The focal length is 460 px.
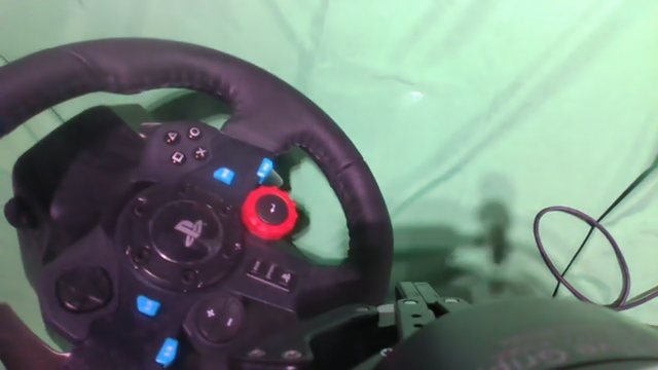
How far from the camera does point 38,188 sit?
322mm

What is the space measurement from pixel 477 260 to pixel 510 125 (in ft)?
0.404

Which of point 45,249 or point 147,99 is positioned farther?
point 147,99

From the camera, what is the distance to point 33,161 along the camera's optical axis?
32.7 cm

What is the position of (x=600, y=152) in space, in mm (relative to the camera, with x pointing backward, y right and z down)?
(-401, 228, -29)

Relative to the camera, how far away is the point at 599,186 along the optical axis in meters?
0.404

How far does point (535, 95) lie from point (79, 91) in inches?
13.72

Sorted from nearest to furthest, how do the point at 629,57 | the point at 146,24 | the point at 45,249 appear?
1. the point at 45,249
2. the point at 629,57
3. the point at 146,24

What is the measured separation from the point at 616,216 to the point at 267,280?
1.017 feet

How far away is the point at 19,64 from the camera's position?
0.866 feet

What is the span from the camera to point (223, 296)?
269 mm

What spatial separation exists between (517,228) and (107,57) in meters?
0.349

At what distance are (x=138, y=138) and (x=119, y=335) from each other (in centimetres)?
17.6

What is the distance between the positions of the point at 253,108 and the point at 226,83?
0.026m

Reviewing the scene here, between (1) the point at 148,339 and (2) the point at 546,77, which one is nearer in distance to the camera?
(1) the point at 148,339

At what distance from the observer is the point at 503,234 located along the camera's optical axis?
1.369 feet

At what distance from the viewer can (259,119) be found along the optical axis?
0.325m

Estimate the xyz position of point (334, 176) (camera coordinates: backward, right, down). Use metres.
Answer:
(-0.334, -0.001, -0.008)

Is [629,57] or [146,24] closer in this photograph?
[629,57]

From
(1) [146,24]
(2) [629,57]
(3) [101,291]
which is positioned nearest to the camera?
(3) [101,291]

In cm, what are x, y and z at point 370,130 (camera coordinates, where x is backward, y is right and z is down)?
(-42.1, 3.2, -5.2)

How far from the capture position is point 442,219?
422mm

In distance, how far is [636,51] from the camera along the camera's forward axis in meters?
0.389
